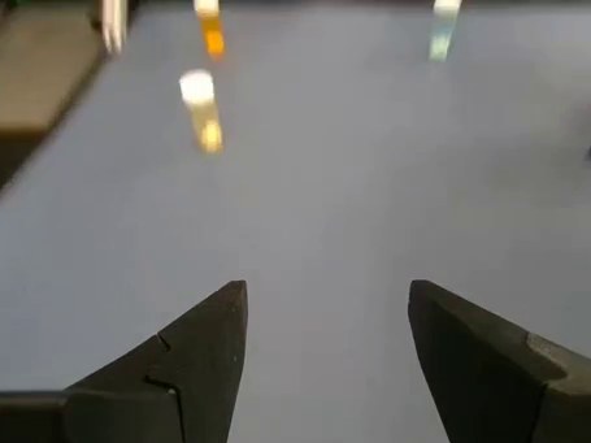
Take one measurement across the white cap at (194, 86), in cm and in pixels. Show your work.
Real size ≈ 2.7 cm
Edges: (180, 89), (212, 84)
Size in the image = √((212 - 180)² + (89 - 84)²) = 32 px
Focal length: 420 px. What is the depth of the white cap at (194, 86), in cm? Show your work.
Depth = focal length · real size / size in the image = 420 · 2.7 / 32 = 35.4 cm
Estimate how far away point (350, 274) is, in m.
0.303
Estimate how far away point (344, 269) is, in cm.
30.5
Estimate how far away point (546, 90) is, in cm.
42.6
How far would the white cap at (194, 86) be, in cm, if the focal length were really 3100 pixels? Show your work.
Depth = focal length · real size / size in the image = 3100 · 2.7 / 32 = 261.6 cm
